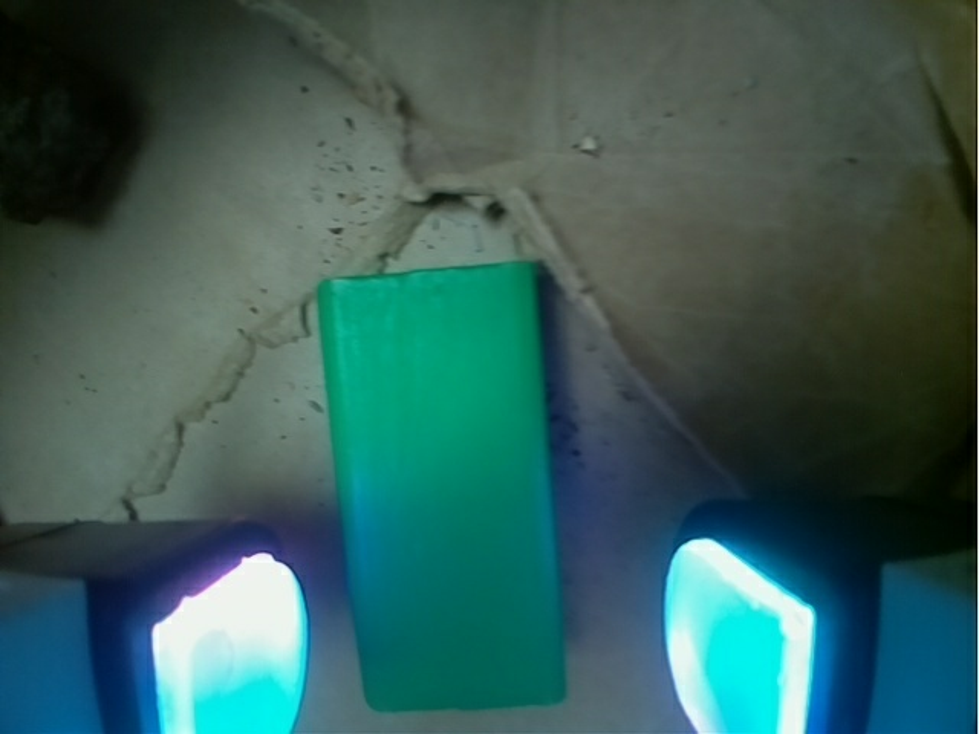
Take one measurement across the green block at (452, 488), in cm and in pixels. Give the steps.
Physical span ≈ 2.8 cm
Edges: (339, 497), (548, 482)
Span in pixels = √((548 - 339)² + (497 - 482)²) = 210 px
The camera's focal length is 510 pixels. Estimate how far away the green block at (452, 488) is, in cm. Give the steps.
Depth = focal length × physical span / span in pixels = 510 × 2.8 / 210 = 6.8 cm
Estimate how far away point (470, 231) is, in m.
0.08
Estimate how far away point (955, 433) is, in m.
0.07
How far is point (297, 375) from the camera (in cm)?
8.0
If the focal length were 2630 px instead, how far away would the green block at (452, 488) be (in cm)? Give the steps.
Depth = focal length × physical span / span in pixels = 2630 × 2.8 / 210 = 35.1 cm
